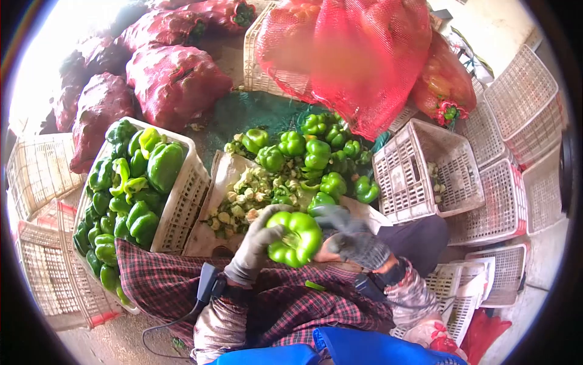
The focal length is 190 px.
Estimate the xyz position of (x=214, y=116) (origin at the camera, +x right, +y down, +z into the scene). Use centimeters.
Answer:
(-35.3, -25.4, 80.4)

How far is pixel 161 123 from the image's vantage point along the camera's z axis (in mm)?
605

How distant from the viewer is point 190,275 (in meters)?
0.29

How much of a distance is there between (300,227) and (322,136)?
55.8 cm

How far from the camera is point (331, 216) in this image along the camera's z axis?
292mm

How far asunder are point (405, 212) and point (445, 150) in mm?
524

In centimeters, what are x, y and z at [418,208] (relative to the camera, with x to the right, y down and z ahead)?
(41.9, 12.0, 49.4)

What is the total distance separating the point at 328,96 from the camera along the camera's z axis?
490 millimetres

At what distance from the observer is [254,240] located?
26.9cm

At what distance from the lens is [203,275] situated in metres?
0.25

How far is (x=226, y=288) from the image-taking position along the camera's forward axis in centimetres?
25.8

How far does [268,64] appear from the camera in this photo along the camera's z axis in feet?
1.45

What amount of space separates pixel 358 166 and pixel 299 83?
445mm

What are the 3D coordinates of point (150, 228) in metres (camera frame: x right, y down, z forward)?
(-0.316, 0.130, 0.321)

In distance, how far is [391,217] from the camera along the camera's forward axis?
0.63 meters

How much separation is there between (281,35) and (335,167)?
51.6 cm
